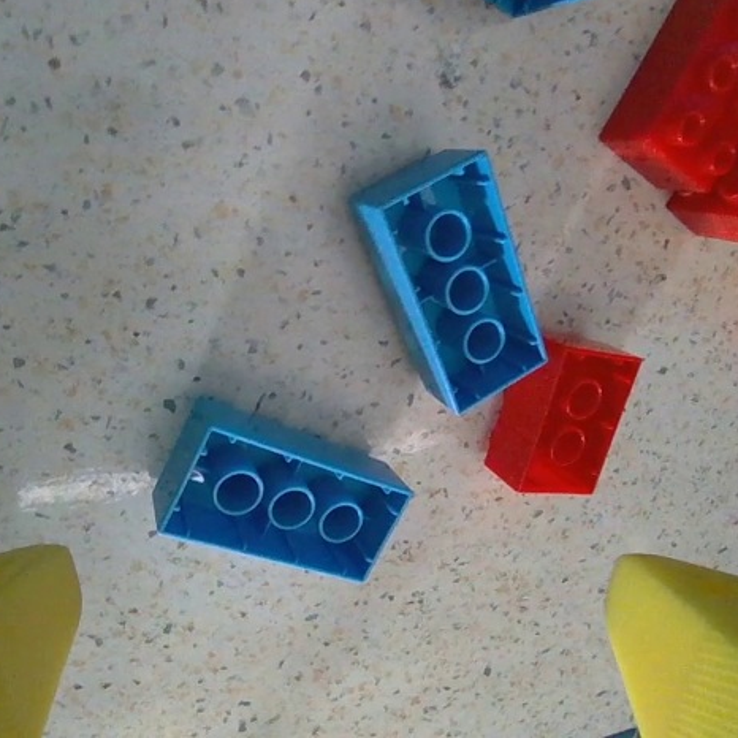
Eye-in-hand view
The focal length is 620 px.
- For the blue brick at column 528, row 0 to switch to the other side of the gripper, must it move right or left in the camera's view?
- Left
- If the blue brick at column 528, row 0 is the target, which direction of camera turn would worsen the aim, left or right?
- Left
